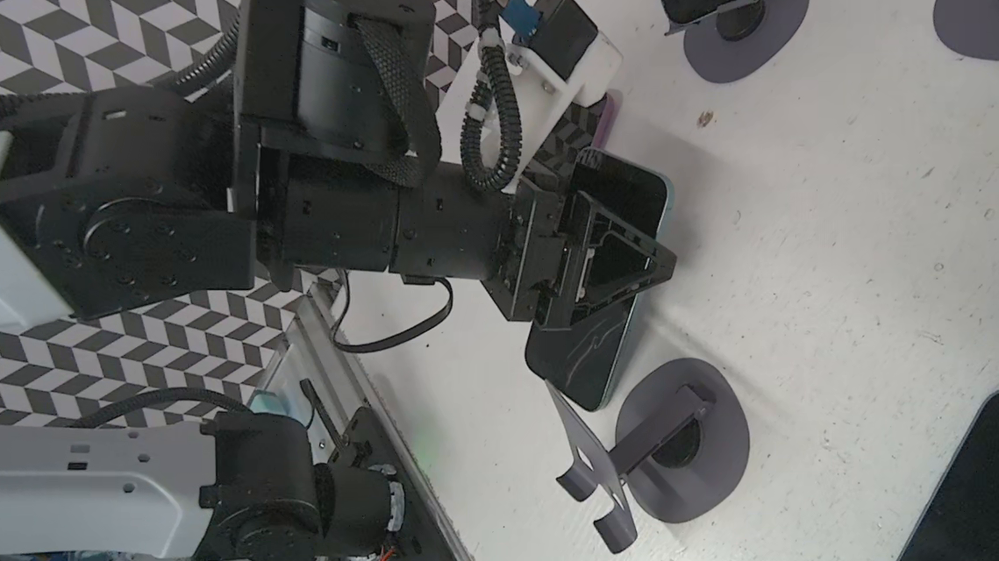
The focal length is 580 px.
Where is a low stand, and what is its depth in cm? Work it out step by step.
Pixel: (676, 457)
Edge pixels: (565, 472), (748, 438)
Apparent span = √((748 − 565)² + (472 − 438)²) = 186 px
Actual span ≈ 10.2 cm
Distance from the camera = focal length × actual span ÷ apparent span = 580 × 10.2 ÷ 186 = 31.8 cm
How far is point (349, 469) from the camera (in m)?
0.45
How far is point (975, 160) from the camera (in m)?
0.28
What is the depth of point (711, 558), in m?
0.31
